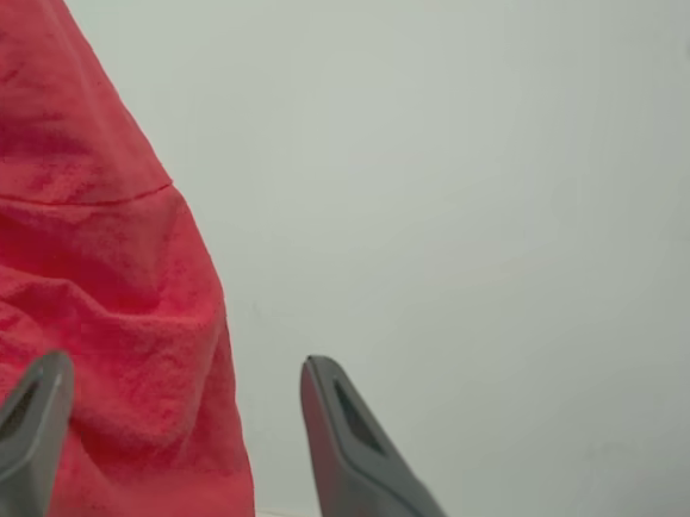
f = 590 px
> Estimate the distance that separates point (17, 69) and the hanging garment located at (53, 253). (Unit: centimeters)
4.6 centimeters.
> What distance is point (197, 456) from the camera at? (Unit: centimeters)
18.2 centimeters.
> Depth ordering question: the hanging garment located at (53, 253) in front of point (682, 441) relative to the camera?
Yep.
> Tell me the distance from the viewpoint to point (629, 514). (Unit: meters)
0.686 meters.
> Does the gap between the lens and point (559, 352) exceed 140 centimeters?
Nope.
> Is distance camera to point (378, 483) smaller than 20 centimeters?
Yep.
